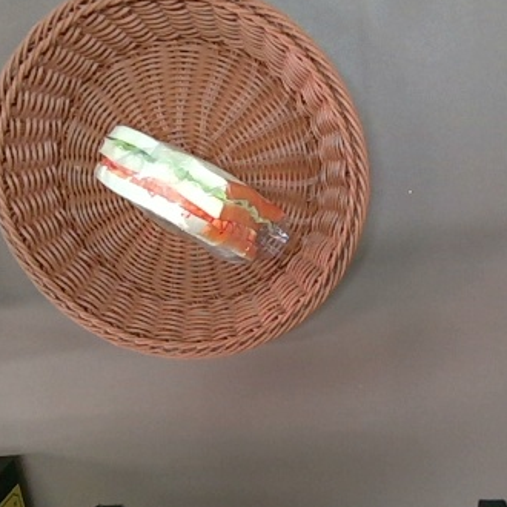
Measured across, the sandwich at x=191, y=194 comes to five centimetres.
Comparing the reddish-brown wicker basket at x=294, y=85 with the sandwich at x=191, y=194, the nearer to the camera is the sandwich.
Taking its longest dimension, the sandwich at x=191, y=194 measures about sixteen centimetres.
